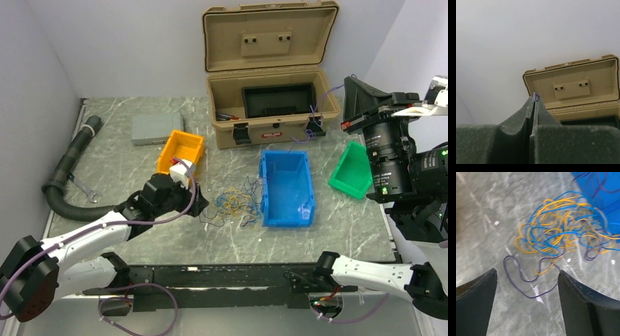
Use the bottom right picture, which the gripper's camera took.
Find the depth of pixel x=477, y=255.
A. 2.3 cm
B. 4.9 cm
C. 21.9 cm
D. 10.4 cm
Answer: C
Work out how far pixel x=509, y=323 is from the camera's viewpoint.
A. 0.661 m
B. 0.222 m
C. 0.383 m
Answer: B
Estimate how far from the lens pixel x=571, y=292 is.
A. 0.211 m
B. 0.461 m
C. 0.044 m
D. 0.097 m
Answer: D
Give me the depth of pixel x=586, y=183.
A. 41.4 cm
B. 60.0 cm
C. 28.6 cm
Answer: C
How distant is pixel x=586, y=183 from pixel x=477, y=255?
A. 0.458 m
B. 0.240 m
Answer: B
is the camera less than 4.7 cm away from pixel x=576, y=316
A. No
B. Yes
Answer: A
